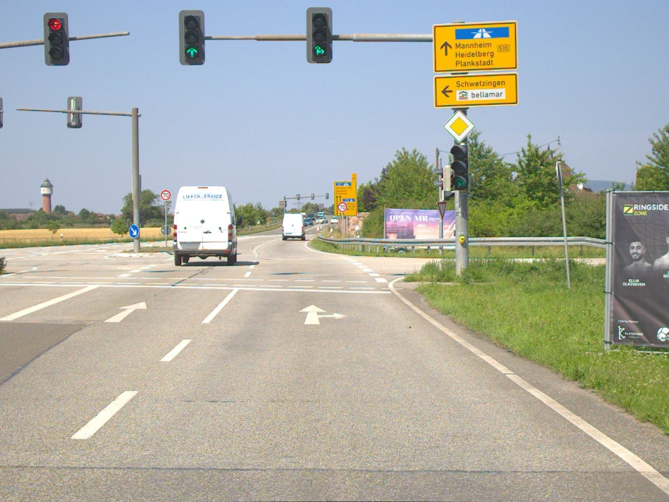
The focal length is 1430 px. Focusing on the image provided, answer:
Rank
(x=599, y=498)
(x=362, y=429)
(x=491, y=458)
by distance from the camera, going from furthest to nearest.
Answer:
(x=362, y=429), (x=491, y=458), (x=599, y=498)

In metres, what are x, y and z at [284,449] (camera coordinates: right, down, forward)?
(-0.35, 1.36, 9.89)

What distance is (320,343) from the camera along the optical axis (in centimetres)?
1874

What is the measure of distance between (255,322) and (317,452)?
1273 centimetres

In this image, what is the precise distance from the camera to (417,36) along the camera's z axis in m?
36.0

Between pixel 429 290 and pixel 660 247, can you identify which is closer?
pixel 660 247

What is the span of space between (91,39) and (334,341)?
21.3 metres

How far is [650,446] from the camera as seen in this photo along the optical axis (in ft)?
33.2

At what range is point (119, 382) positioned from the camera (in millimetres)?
13907

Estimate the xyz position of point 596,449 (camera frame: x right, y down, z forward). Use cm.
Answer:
(181, 136, 989)

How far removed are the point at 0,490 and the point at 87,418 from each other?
2935 millimetres

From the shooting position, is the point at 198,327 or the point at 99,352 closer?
the point at 99,352

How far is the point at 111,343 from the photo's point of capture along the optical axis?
60.5ft

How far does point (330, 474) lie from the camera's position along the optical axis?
8.89 m

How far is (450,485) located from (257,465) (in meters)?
1.41

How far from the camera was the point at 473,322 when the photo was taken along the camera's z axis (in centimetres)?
2244

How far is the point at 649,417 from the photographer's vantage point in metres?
11.4

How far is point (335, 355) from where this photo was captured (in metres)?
17.1

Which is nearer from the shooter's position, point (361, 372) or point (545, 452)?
point (545, 452)

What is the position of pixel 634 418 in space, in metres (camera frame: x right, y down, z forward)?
(2.43, 1.34, 11.55)

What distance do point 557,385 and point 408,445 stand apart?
4.25 m

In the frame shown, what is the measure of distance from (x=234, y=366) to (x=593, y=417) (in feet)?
16.6

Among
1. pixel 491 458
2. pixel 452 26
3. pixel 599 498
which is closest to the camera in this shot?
pixel 599 498
